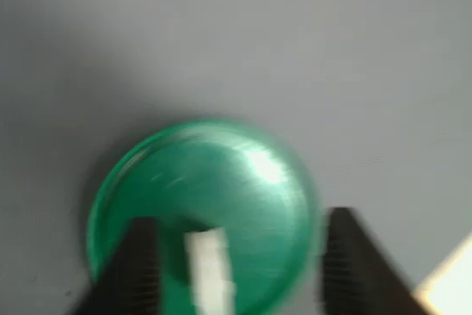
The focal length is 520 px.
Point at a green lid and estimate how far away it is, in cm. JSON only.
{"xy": [200, 175], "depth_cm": 20.5}
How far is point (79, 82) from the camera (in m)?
0.196
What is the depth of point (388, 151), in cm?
21.5
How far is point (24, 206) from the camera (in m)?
0.202
